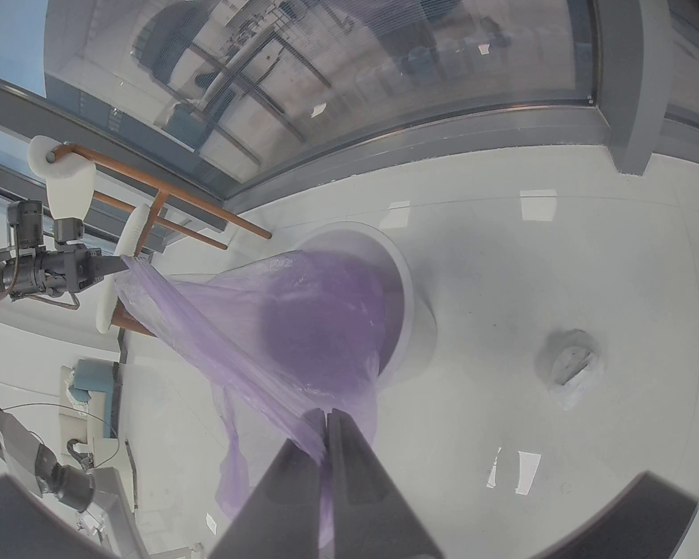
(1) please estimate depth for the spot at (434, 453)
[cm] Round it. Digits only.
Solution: 33
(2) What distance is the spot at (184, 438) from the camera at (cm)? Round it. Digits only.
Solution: 74
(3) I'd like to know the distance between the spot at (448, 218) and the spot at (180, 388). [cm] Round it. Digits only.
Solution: 128
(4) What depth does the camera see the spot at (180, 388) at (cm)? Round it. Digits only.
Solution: 87
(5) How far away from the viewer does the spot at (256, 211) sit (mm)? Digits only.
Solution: 921
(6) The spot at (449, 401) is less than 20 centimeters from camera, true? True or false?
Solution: False
